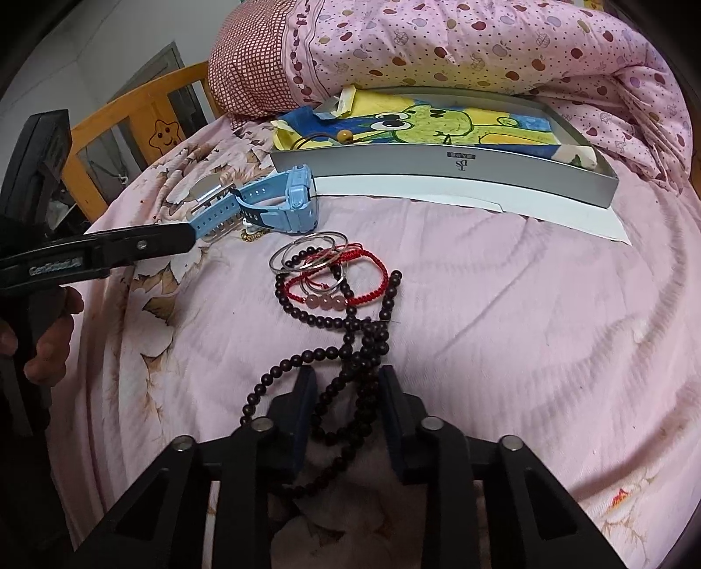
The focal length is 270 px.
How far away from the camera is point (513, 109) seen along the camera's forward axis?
0.871ft

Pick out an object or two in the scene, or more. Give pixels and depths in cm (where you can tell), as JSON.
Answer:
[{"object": "bead necklace", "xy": [350, 345]}, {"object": "tray", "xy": [437, 164], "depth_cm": 19.3}]

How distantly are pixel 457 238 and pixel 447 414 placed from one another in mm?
109

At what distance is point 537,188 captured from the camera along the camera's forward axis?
175mm

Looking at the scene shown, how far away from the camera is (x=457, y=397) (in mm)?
105

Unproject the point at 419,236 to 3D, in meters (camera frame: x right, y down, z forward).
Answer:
(0.048, -0.044, 0.165)

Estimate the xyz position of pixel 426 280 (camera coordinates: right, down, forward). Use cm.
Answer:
(4.5, -1.3, 14.4)

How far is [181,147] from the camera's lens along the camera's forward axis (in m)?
0.396

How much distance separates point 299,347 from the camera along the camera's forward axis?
13.6cm

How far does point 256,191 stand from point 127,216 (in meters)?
0.274

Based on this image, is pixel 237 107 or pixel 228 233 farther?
pixel 237 107

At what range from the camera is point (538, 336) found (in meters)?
0.109

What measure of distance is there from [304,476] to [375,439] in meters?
0.035

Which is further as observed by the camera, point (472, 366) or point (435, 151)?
point (435, 151)

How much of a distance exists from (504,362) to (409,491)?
0.071 m

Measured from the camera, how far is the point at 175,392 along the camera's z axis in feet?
0.416

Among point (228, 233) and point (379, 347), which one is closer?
point (379, 347)

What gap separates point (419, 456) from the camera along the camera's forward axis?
6.9 centimetres
